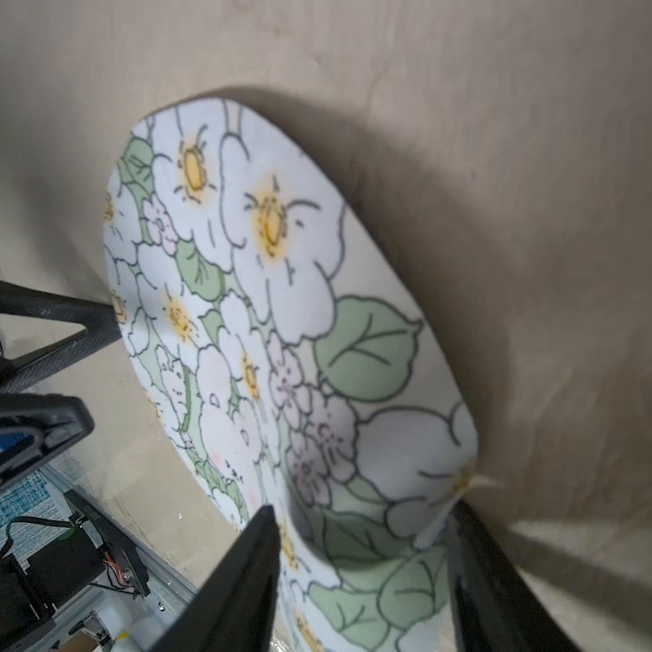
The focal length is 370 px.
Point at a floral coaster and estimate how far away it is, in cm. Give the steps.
Position in the image: (292, 370)
Endpoints: (141, 122), (441, 614)
Apparent size = √((441 − 141)² + (614 − 122)²) = 576 px
True size ≈ 14.7 cm
Distance = focal length × true size / apparent size = 370 × 14.7 / 576 = 9.4 cm
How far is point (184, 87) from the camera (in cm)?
8.9
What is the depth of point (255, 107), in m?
0.08
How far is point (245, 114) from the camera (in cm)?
7.7
